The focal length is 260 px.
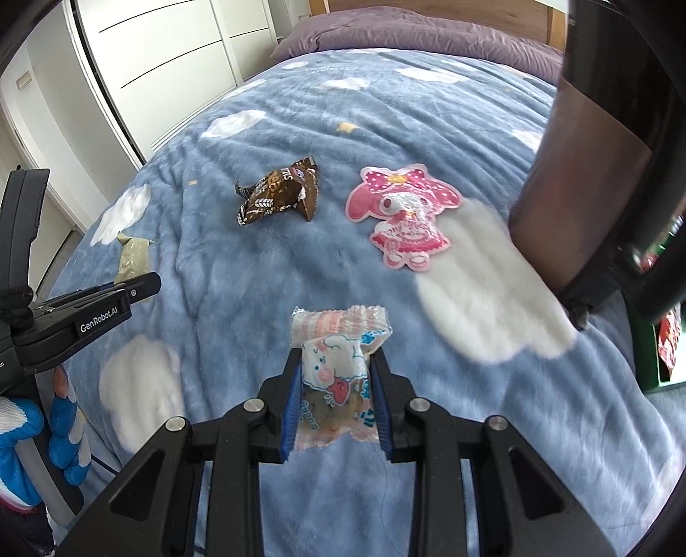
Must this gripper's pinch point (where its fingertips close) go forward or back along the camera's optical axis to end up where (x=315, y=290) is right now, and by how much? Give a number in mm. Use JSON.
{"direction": "forward", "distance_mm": 66}

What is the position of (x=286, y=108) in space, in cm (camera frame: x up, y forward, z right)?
(32.5, 39.5, -8.9)

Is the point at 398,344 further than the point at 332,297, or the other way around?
the point at 332,297

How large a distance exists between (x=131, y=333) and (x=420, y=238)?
0.938 ft

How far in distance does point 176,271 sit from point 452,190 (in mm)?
281

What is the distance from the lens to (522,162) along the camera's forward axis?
0.240 meters

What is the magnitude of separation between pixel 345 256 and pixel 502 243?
0.135 m

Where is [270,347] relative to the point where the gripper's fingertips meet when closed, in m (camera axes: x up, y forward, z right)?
(-0.007, 0.052, -0.047)

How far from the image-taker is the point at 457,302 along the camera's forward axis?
0.173 metres

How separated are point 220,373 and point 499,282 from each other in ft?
0.724

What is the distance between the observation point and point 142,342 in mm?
199

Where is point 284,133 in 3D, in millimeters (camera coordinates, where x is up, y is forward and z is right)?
(216, 322, -71)

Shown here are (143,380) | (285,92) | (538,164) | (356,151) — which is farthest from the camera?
(285,92)

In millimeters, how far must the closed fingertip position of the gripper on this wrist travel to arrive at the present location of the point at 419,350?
62

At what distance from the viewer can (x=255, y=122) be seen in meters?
0.384

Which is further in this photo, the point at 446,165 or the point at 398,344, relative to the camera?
the point at 446,165

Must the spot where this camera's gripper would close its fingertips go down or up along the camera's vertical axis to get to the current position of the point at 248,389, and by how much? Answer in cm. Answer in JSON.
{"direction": "down", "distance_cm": 3.5}

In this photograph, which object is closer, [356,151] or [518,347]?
[518,347]

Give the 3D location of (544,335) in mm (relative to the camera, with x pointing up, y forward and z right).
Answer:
(-35, 144, 151)

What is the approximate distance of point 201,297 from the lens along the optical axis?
21.3cm

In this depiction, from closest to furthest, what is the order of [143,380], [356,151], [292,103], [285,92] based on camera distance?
1. [143,380]
2. [356,151]
3. [292,103]
4. [285,92]

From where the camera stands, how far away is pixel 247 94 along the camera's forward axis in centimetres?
52.0

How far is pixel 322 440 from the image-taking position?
106 millimetres

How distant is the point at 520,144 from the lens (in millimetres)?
259

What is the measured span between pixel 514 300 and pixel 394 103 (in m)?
0.356

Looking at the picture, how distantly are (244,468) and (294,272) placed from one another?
16.5cm

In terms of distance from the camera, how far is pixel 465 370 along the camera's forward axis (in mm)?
150
